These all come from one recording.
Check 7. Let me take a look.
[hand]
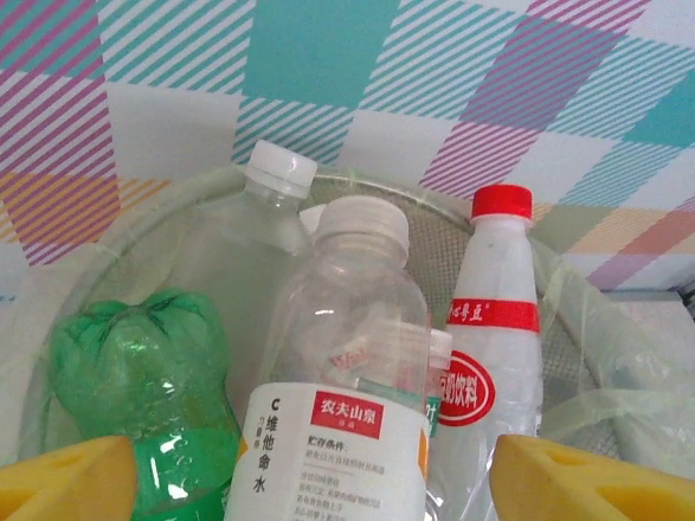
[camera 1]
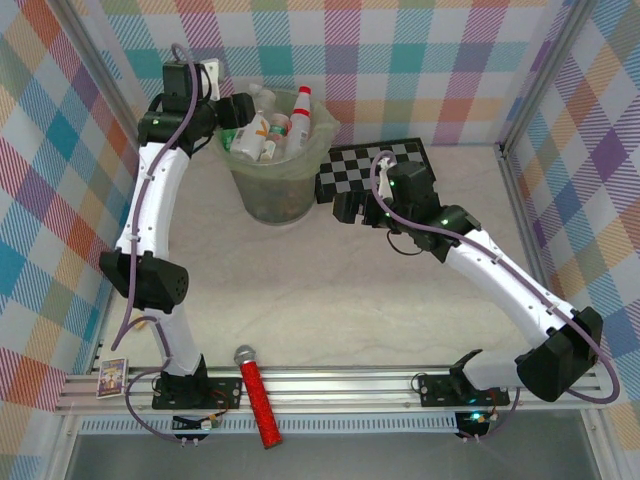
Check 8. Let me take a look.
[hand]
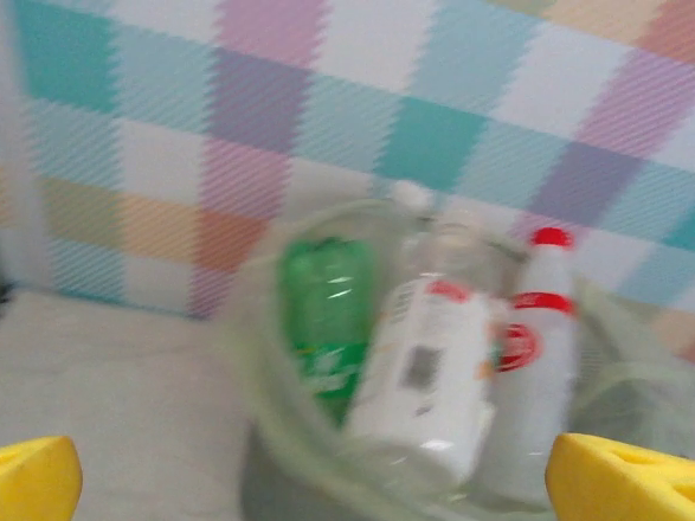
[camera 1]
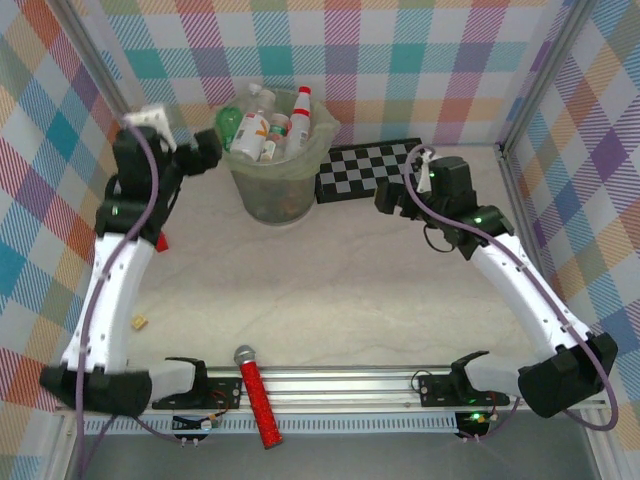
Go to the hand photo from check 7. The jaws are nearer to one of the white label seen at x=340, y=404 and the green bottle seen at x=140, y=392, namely the white label.
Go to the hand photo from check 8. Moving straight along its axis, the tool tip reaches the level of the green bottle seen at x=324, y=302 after 184 mm.
